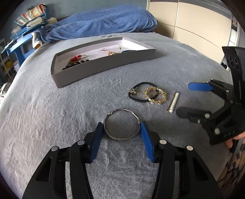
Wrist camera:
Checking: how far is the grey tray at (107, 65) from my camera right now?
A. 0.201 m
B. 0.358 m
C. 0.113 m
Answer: A
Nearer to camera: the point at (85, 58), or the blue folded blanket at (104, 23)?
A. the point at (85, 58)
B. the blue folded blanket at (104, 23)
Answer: A
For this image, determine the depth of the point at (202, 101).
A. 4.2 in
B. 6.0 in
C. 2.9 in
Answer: B
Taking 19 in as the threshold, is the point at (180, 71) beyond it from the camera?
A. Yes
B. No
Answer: B
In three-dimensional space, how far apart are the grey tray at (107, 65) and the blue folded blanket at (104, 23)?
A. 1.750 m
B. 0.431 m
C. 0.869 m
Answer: C
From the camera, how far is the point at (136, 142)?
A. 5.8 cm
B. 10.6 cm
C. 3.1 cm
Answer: B
